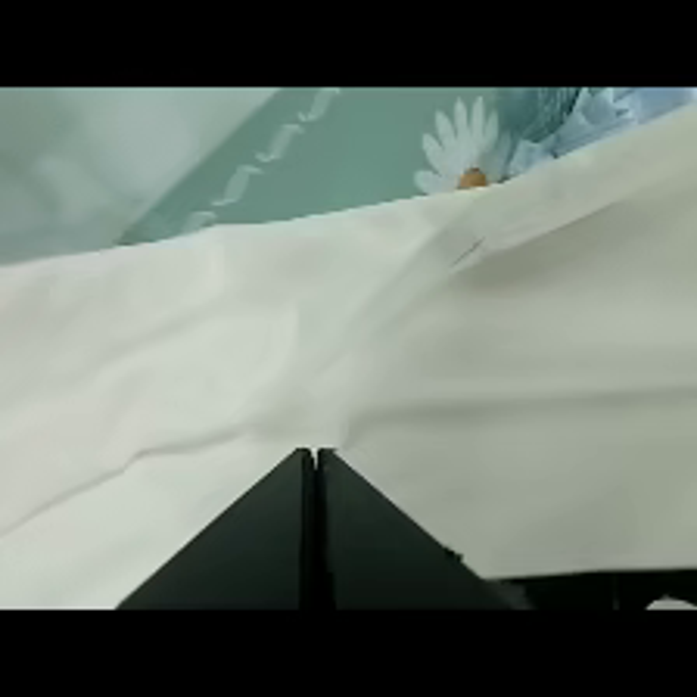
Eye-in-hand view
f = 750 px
Query: Range to pixel x=122, y=210 (centimetres)?
Result: I'd say 29.7 cm.
Query: pixel x=371, y=160 or pixel x=54, y=200 nearer to camera
Result: Pixel x=54, y=200.
Query: Pixel x=206, y=107: more than 59 cm from the lens or not? Write 1 for yes and 0 for no.
Result: 0
Query: So how far away from us is pixel x=113, y=135 in this picture (centimetres)?
Result: Approximately 28.9 cm.
